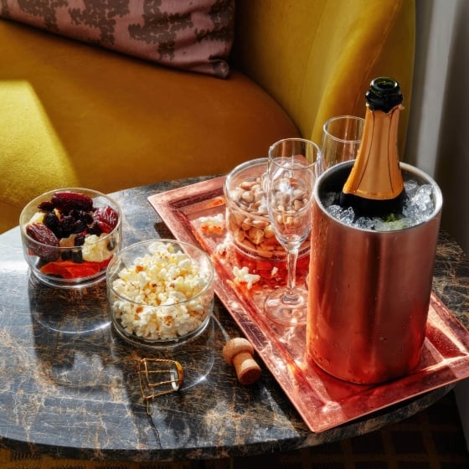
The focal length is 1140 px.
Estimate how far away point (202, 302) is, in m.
1.144
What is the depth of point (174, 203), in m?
1.350
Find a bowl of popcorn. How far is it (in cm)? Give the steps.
Location: (160, 292)
Opposite edges: (115, 329), (207, 254)
Size in pixels = sqrt((207 - 115)**2 + (329 - 254)**2) = 119 px
Real size ~ 12.0 cm
Depth = focal length * real size / size in pixels = 1140 * 12.0 / 119 = 115.0 cm
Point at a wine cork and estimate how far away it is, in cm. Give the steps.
Location: (242, 360)
Opposite edges: (231, 339), (253, 382)
Size in pixels = sqrt((253 - 231)**2 + (382 - 339)**2) = 48 px
Real size ~ 4.7 cm
Depth = focal length * real size / size in pixels = 1140 * 4.7 / 48 = 111.6 cm
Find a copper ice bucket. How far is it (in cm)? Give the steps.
Location: (368, 289)
Opposite edges: (352, 162), (363, 383)
Size in pixels = sqrt((363 - 352)**2 + (383 - 162)**2) = 221 px
Real size ~ 20.0 cm
Depth = focal length * real size / size in pixels = 1140 * 20.0 / 221 = 103.2 cm
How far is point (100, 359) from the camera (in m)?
1.140
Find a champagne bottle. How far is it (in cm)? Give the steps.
Location: (378, 156)
Opposite edges: (371, 216), (386, 77)
Size in pixels = sqrt((386 - 371)**2 + (216 - 77)**2) = 140 px
Real size ~ 12.4 cm
Depth = focal length * real size / size in pixels = 1140 * 12.4 / 140 = 101.0 cm
